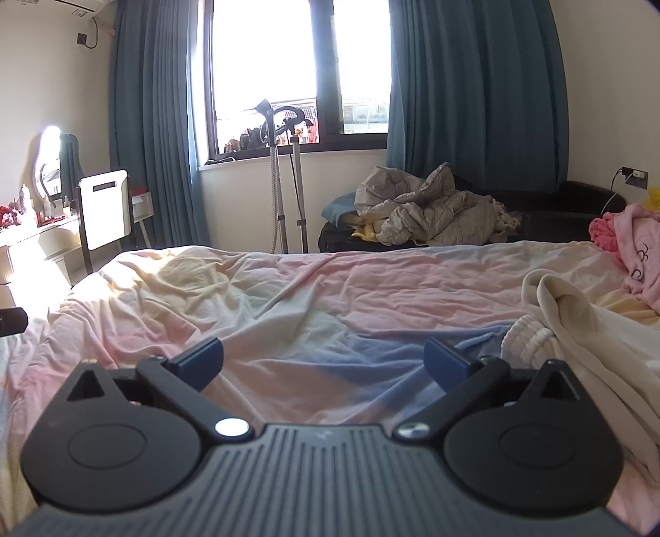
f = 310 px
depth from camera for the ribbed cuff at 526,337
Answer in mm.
244 millimetres

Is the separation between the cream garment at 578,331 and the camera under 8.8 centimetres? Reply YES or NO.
NO

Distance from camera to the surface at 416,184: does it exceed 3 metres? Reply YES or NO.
NO

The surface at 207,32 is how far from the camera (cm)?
156.0 centimetres

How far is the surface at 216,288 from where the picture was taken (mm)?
521 millimetres

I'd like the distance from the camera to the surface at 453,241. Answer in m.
1.163 metres

